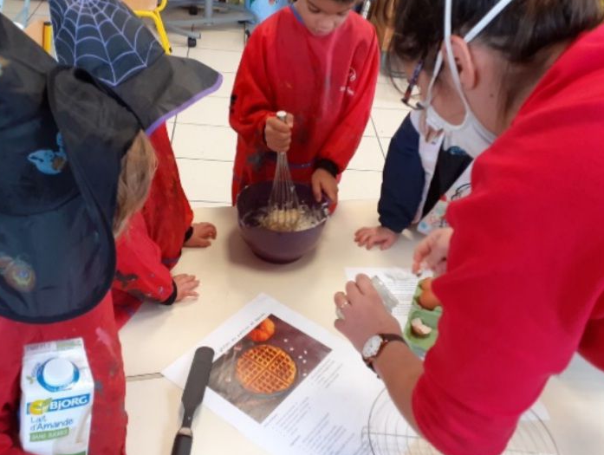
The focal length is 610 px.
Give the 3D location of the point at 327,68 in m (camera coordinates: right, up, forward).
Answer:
(0.06, 0.39, 1.49)

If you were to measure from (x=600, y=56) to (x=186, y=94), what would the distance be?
1.85ft

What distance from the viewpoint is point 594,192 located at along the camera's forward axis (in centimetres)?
53

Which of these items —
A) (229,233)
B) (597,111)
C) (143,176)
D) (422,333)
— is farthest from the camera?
(229,233)

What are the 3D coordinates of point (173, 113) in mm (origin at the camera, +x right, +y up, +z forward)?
(-189, 169, 887)

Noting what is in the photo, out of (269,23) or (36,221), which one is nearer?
(36,221)

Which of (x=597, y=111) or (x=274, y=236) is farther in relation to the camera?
(x=274, y=236)

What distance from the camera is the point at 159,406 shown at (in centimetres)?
89

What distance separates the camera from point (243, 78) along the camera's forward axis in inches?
58.5

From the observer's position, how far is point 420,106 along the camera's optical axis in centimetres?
91

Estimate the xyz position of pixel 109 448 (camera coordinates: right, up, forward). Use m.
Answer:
(-0.26, -0.30, 0.84)

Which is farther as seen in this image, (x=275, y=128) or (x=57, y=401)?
(x=275, y=128)

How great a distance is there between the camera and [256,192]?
129cm

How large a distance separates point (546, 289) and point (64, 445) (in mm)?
588

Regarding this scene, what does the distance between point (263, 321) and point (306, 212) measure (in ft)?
1.04

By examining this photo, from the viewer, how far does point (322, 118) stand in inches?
61.0

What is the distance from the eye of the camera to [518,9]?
27.6 inches

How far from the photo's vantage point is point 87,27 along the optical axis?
92 cm

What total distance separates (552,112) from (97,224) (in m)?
0.48

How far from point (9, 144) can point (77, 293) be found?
0.19 meters

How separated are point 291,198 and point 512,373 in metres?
0.75

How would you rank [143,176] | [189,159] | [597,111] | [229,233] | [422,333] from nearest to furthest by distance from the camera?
[597,111] < [143,176] < [422,333] < [229,233] < [189,159]

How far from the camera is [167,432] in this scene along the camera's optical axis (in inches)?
34.0
